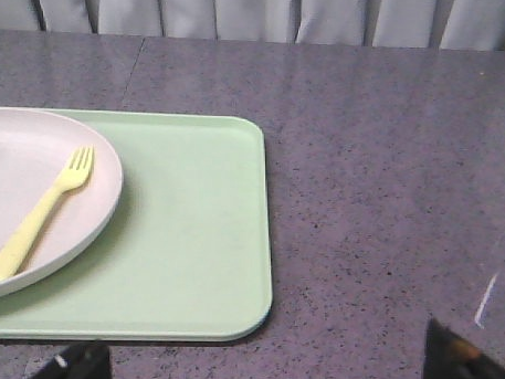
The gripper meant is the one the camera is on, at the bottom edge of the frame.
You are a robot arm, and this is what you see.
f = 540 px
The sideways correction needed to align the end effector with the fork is 0.174 m left.
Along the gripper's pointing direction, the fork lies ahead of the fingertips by 0.246 m.
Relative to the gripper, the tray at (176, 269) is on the left.
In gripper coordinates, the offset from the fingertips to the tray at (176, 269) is 0.059 m left, 0.090 m down and 0.250 m forward.
